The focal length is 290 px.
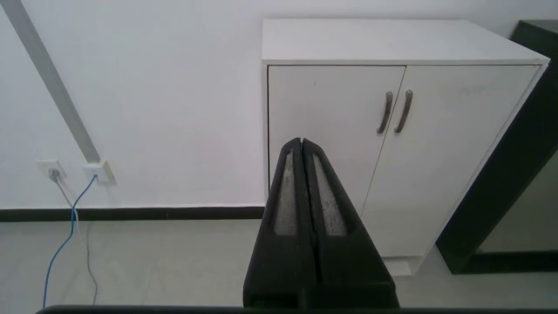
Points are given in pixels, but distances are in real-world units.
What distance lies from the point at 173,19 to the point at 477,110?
709 mm

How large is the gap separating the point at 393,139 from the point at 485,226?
1.552 ft

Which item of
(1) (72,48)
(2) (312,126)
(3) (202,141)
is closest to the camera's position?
(2) (312,126)

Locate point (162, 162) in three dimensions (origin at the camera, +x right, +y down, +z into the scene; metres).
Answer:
(-0.403, 0.008, 0.992)

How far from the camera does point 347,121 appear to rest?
576mm

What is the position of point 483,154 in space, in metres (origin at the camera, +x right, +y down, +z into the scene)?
(0.460, -0.013, 0.647)

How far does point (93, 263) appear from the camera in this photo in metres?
1.045

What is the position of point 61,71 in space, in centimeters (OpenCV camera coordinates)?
(-58.9, -24.1, 77.1)

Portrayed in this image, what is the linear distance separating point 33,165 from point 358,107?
1.087 m

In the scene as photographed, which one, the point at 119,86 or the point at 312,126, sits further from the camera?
the point at 119,86

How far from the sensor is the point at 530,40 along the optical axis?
0.696 meters

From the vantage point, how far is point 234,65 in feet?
2.560

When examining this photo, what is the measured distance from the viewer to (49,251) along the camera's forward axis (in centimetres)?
107.2

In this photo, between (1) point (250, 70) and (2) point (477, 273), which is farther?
(2) point (477, 273)

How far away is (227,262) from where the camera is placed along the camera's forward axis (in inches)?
41.60

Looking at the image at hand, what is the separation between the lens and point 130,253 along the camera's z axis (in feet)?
3.524

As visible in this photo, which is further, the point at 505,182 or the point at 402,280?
the point at 402,280

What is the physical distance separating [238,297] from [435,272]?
28.06 inches

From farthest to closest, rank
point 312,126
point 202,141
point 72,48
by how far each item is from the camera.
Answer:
point 202,141
point 72,48
point 312,126

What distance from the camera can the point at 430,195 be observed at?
0.737 metres

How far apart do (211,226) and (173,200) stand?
0.183m

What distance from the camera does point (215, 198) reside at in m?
1.123

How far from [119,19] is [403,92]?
0.677 m
